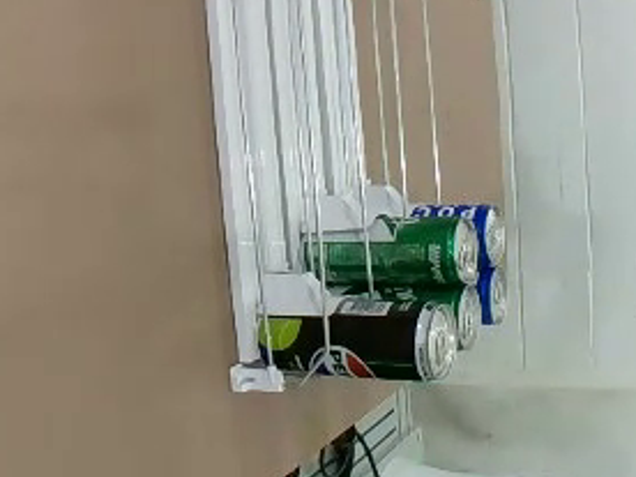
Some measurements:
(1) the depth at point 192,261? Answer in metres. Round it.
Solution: Its depth is about 0.56 m.
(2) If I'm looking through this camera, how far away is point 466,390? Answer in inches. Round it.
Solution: Its depth is about 90 in.
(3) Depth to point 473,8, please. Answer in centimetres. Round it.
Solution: 108 cm from the camera.
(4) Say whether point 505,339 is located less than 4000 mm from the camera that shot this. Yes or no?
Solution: Yes.
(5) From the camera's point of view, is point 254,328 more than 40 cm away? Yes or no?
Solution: Yes.
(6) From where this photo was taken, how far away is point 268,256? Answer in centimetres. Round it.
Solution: Around 63 cm.
